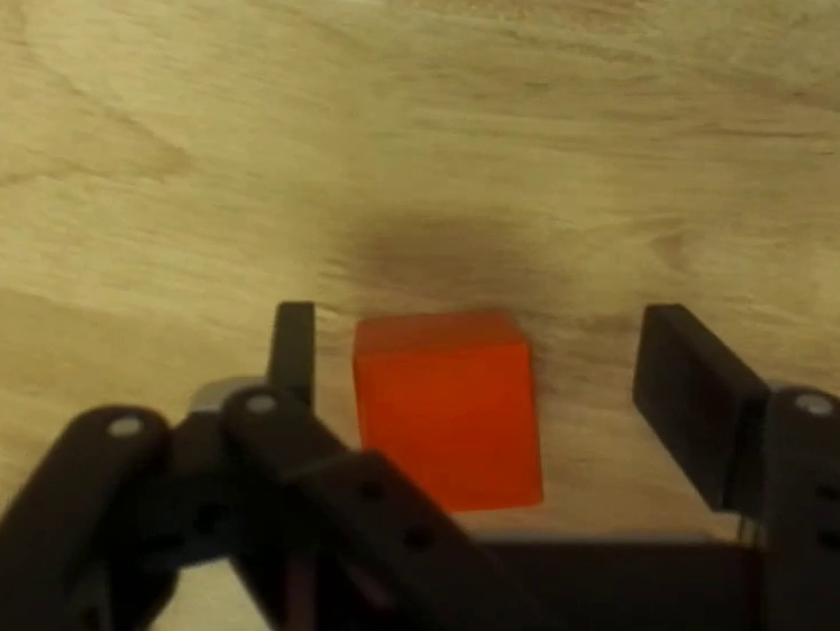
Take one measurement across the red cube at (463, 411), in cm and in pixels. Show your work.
Real span ~ 3.3 cm
Edge pixels: (357, 420), (536, 405)
Apparent span = sqrt((536 - 357)**2 + (420 - 405)**2) = 180 px
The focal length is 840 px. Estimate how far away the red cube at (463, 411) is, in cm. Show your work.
Distance = focal length * real span / apparent span = 840 * 3.3 / 180 = 15.4 cm
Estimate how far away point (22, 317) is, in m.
0.187
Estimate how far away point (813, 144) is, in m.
0.171
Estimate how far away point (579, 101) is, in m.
0.173
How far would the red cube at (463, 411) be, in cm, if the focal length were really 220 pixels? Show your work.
Distance = focal length * real span / apparent span = 220 * 3.3 / 180 = 4.0 cm
